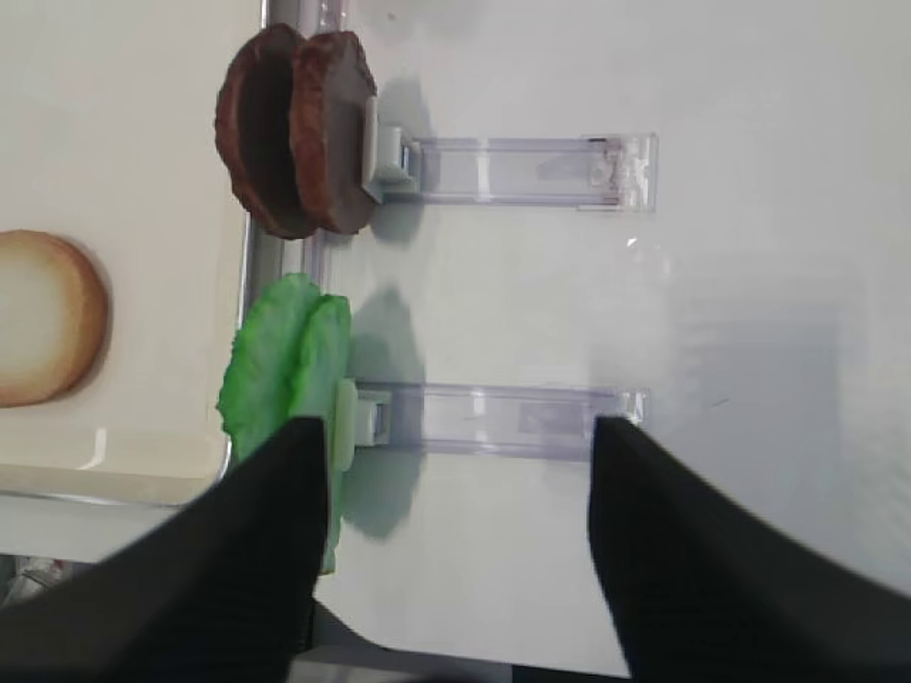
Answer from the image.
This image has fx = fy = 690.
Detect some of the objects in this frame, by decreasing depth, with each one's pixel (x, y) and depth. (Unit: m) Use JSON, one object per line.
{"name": "beige tray", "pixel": [107, 110], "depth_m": 0.386}
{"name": "clear plastic rail", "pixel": [608, 171], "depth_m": 0.345}
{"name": "clear plastic rail", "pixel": [555, 424], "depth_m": 0.340}
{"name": "brown toy patty", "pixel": [254, 104], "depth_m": 0.282}
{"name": "brown toy patty", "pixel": [333, 83], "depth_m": 0.279}

